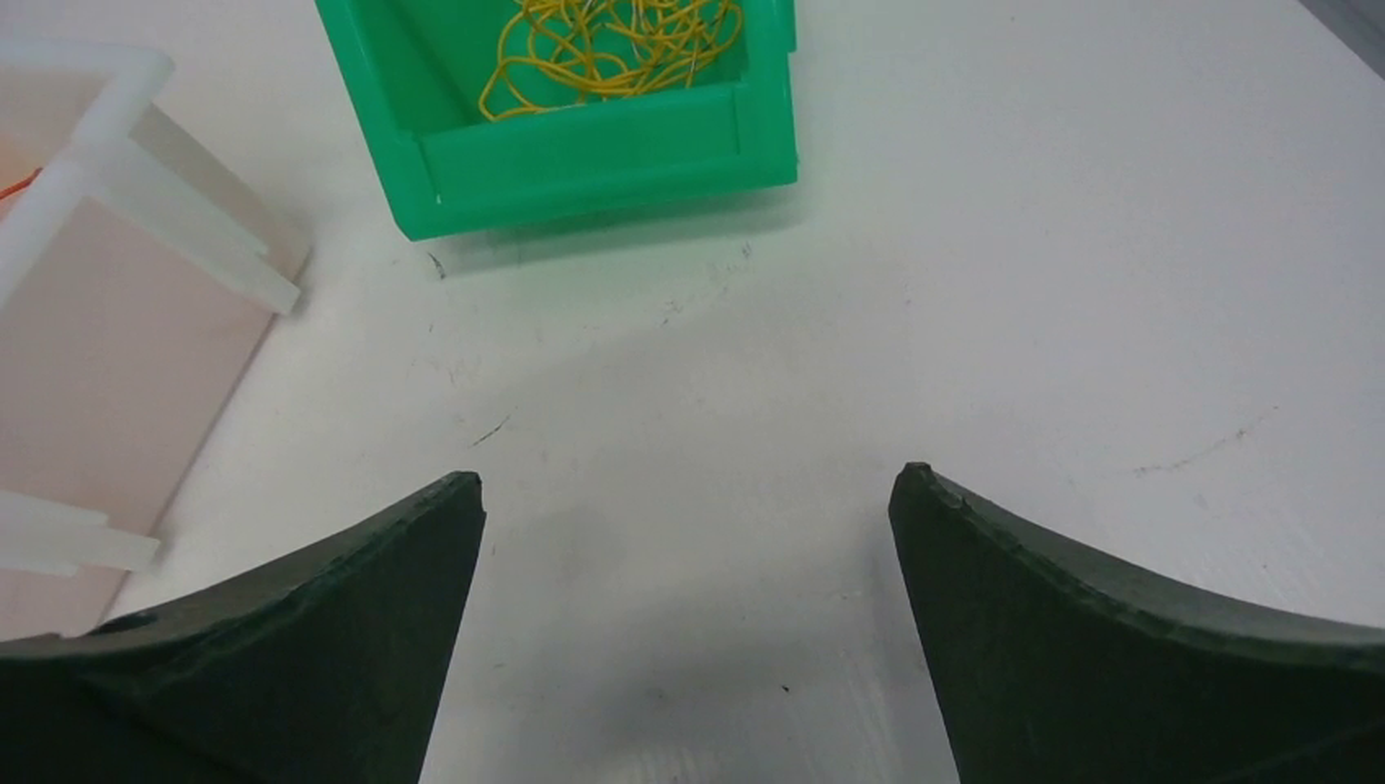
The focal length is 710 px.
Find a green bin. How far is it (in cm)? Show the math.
Location: (685, 142)
Edge pixels: (360, 120), (791, 120)
Size in the image = 791 - 360 = 431 px
Actual size ≈ 11.9 cm
Distance from the camera = focal length × actual size / size in the image = 710 × 11.9 / 431 = 19.6 cm
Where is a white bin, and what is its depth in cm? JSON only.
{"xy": [151, 260], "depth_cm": 19.5}
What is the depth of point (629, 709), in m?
0.174
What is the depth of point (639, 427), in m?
0.204
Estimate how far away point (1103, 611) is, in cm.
7.5
